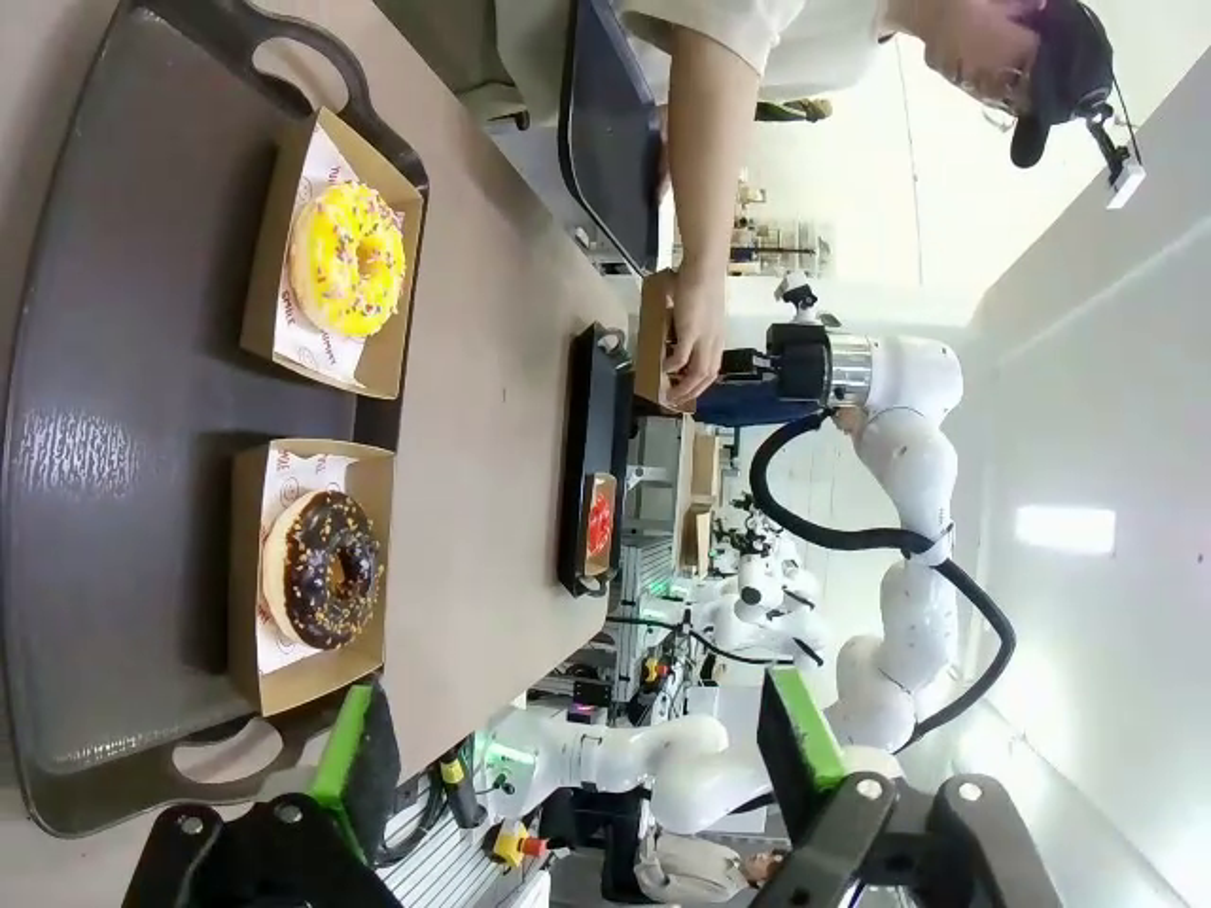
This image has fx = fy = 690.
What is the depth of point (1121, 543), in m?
2.264
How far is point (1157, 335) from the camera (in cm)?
204.8
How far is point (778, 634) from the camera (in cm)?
270.3
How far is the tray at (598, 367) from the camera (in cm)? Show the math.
True size ≈ 39.7 cm
Opposite edges: (586, 595), (604, 329)
Size in pixels = sqrt((604 - 586)^2 + (595 - 329)^2) = 267 px
Distance = focal length * true size / size in pixels = 690 * 39.7 / 267 = 102.6 cm
